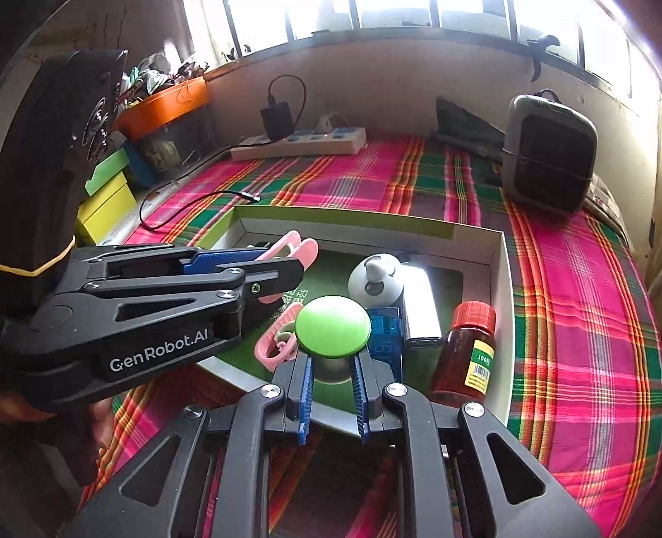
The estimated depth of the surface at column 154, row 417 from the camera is 13.5 centimeters.
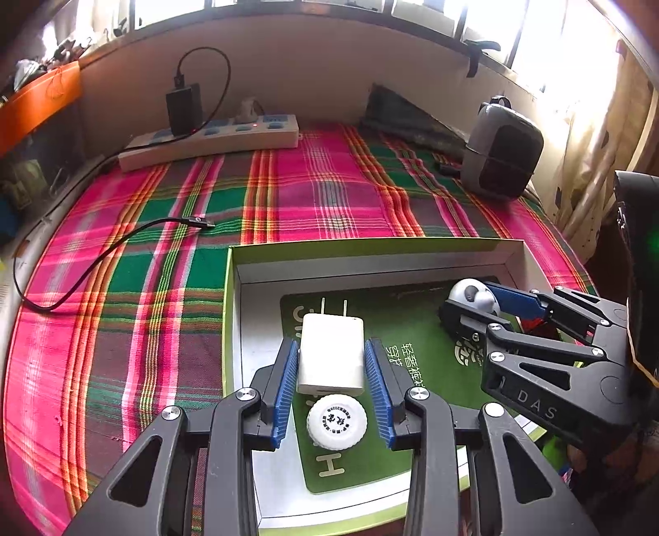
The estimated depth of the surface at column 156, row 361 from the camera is 12.1 centimeters.
